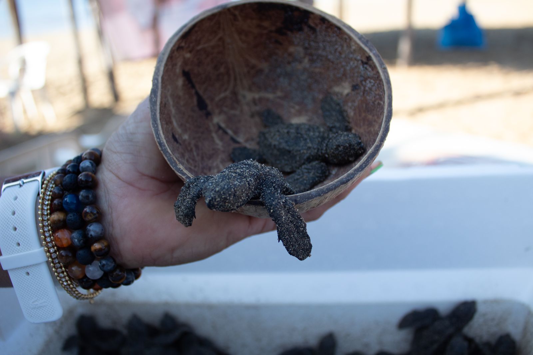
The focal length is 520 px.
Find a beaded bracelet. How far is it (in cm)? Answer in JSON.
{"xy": [78, 230], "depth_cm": 23.9}
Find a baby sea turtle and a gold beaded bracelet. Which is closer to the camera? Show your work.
Baby sea turtle: at (243, 192), depth ≈ 19.4 cm
Gold beaded bracelet: at (53, 246), depth ≈ 23.7 cm
Comparison: 19.4 < 23.7
Answer: baby sea turtle
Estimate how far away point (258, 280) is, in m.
0.33
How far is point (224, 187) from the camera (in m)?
0.19
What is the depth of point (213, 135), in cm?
30.9
